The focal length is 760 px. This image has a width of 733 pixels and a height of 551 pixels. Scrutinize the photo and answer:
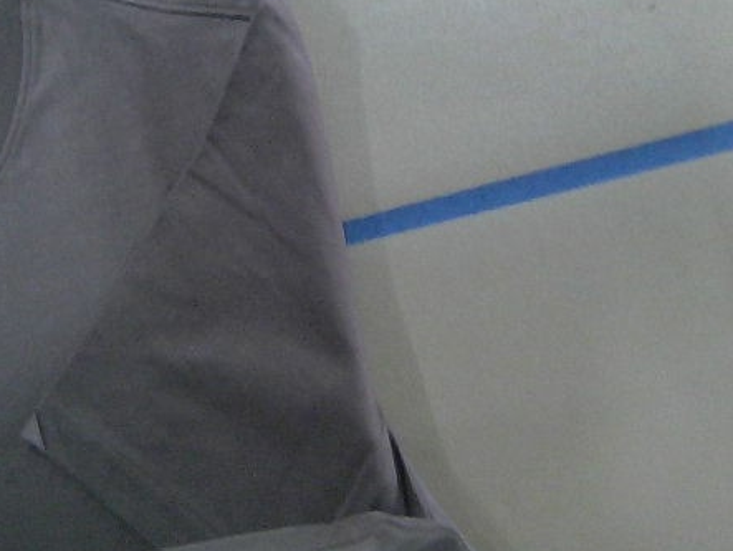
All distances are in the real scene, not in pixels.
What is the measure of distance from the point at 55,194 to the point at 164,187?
53 millimetres

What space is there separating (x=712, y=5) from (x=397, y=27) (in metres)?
0.11

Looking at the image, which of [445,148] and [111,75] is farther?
[111,75]

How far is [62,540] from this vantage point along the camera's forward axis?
0.32 meters

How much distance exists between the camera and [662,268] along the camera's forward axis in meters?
0.28

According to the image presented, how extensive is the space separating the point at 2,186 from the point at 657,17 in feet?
0.91

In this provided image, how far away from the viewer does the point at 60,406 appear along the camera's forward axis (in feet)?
1.06

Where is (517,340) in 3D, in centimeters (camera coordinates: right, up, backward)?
(5.6, -2.4, -29.1)

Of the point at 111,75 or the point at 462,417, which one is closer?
the point at 462,417

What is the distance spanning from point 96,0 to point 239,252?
12.9 centimetres

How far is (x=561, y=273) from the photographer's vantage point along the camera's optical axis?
0.29 m

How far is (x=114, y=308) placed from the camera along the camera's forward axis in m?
0.32

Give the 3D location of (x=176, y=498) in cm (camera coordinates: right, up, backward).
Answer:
(-7.8, -9.1, -31.3)

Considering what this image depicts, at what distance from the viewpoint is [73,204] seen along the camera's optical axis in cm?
32.1

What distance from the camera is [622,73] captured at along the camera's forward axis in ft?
0.93

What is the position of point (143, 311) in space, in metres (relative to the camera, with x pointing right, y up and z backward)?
(-0.093, -0.015, -0.315)

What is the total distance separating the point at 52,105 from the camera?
12.74 inches

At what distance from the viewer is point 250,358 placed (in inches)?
12.06

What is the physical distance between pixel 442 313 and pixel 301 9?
13.5 centimetres

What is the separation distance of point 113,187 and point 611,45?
0.21 meters

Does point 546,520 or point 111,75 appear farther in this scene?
point 111,75
